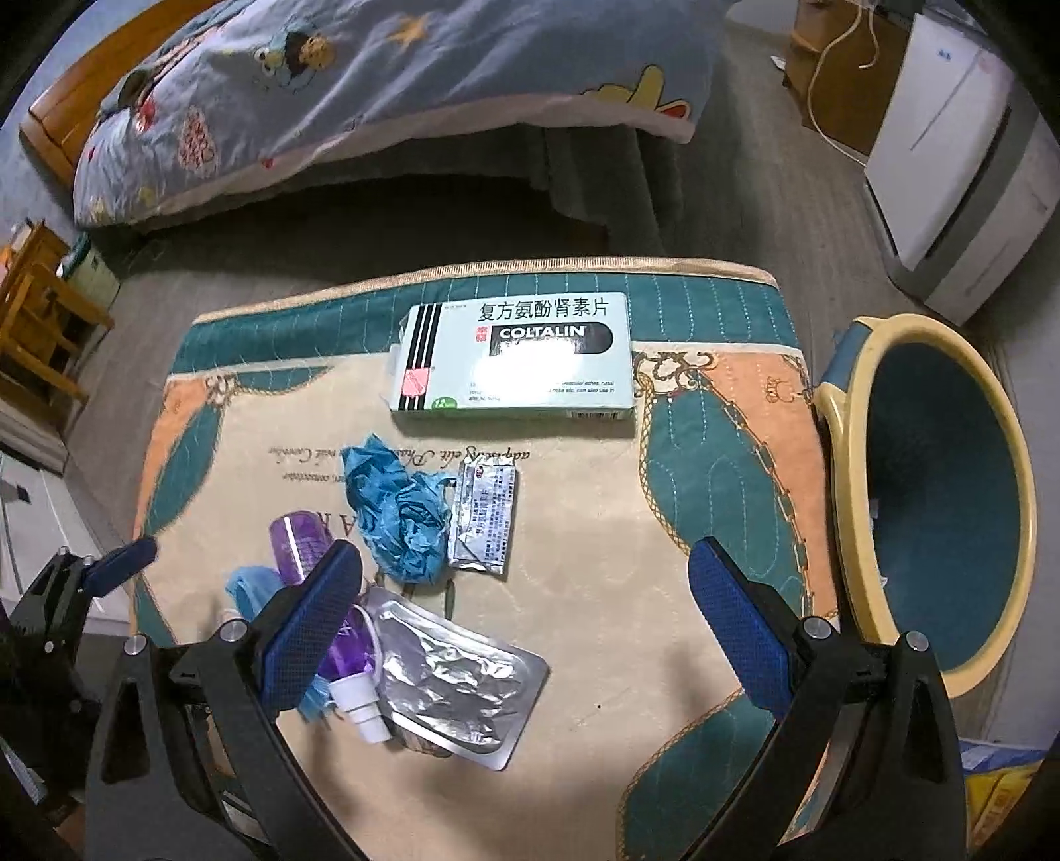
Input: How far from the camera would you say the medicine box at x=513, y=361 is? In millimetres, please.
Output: Close to 209 millimetres.
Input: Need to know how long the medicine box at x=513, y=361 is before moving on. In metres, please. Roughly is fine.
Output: I'd put the medicine box at x=513, y=361 at 0.13 metres.
